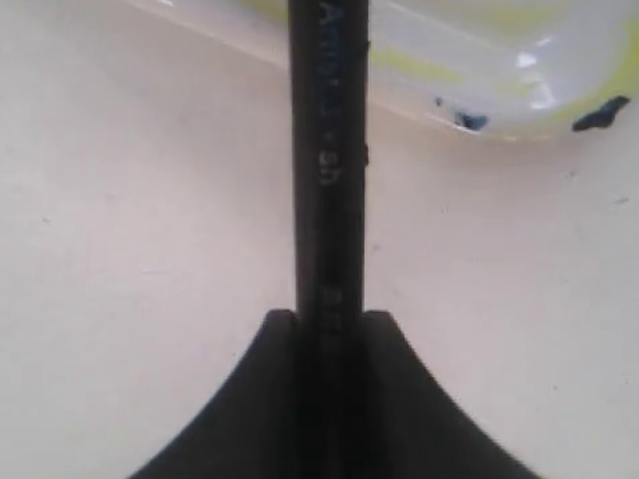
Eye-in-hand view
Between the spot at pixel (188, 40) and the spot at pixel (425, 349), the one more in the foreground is the spot at pixel (188, 40).
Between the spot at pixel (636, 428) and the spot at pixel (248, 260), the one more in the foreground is the spot at pixel (248, 260).
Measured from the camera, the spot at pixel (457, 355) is 155 mm away.
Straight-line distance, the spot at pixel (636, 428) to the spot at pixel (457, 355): 52 mm.
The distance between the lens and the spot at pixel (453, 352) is 155 mm.
